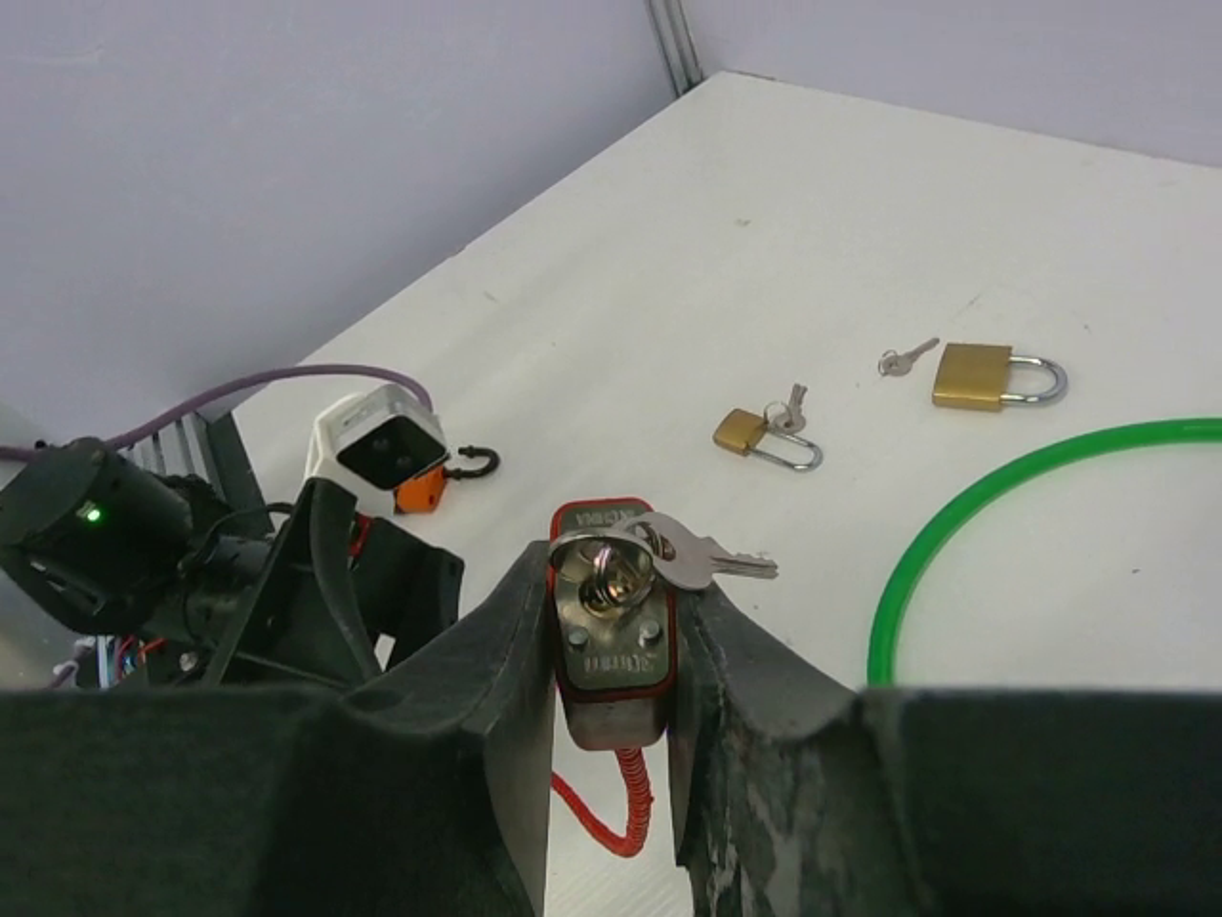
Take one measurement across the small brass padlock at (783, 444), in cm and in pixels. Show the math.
Actual size ≈ 7.3 cm
Opposite edges: (718, 425), (822, 456)
Apparent size = sqrt((822 - 718)^2 + (456 - 425)^2) = 109 px
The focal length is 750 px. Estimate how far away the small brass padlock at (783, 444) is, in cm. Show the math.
Depth = focal length * actual size / apparent size = 750 * 7.3 / 109 = 50.2 cm
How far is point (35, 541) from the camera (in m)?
0.288
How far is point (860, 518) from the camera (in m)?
0.439
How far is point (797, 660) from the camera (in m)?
0.087
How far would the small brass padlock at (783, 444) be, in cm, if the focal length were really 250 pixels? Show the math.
Depth = focal length * actual size / apparent size = 250 * 7.3 / 109 = 16.7 cm
